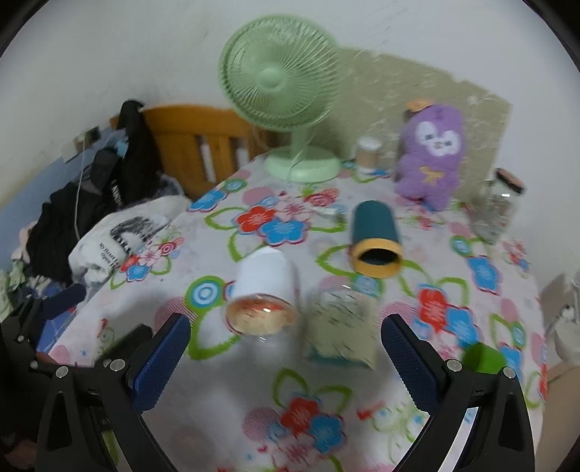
pixel (170, 424) depth from viewpoint (cm)	14.6
pixel (146, 97) depth from viewpoint (cm)	68.2
sensor-to-pixel (289, 65) distance (cm)	27.8
range to pixel (166, 205) (cm)	60.4
